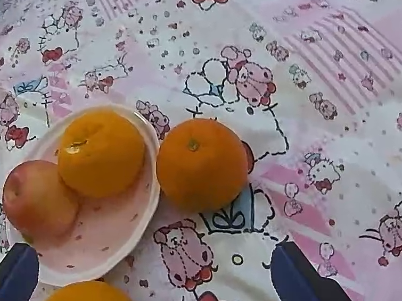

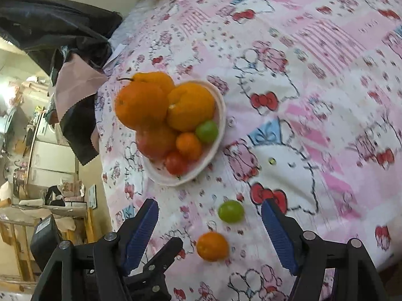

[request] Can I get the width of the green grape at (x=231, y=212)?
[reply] 35 mm
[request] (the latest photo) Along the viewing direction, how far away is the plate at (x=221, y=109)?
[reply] 259 mm
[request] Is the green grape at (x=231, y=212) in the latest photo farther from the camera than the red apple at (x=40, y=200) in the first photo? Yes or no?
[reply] no
